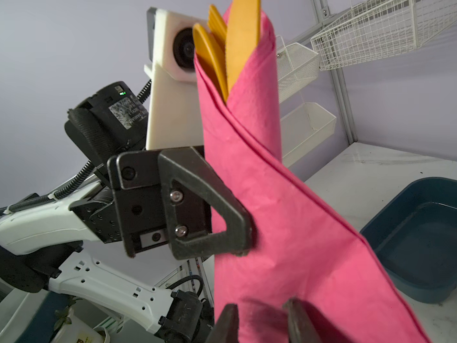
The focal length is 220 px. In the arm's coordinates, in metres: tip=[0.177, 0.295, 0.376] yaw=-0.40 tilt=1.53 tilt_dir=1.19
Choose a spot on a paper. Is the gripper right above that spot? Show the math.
Paper: at (283, 253)
Where the gripper would land: (260, 317)
Offset right in the picture ~ 0.020 m
Offset up in the picture ~ 0.006 m
Picture right, in the arm's axes = (cos(yaw), sin(yaw)) = (cos(-0.40), sin(-0.40)) = (0.921, -0.389)
Picture up, in the arm's axes = (-sin(yaw), cos(yaw)) = (0.389, 0.921)
Move = offset right * picture right + offset up * picture up = 0.020 * (0.921, -0.389) + 0.006 * (0.389, 0.921) = (0.021, -0.002) m
Target = tip + move = (0.177, 0.295) + (0.021, -0.002) = (0.198, 0.293) m
Length of the move = sqrt(0.021**2 + (-0.002)**2) = 0.021 m
Lined up (within 0.02 m)? 0.021 >= 0.02, so no
